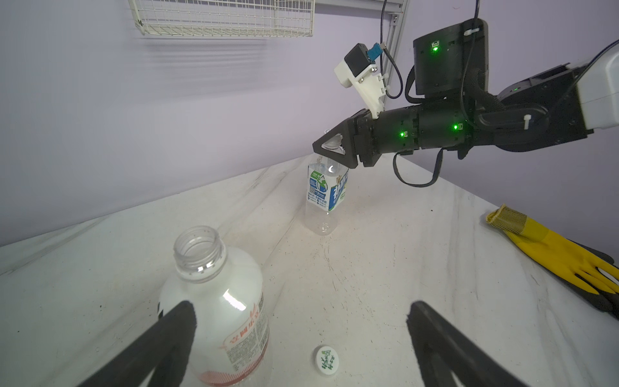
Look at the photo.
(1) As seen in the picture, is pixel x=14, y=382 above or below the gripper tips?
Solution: Pixel x=14, y=382 appears below the gripper tips in the picture.
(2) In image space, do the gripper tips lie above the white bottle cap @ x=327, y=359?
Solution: Yes.
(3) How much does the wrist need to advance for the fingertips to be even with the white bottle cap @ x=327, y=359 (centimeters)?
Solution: Close to 9.3 centimeters.
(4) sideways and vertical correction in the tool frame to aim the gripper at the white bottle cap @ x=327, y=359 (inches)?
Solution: It's 1.1 inches to the right and 8.4 inches down in the gripper's frame.
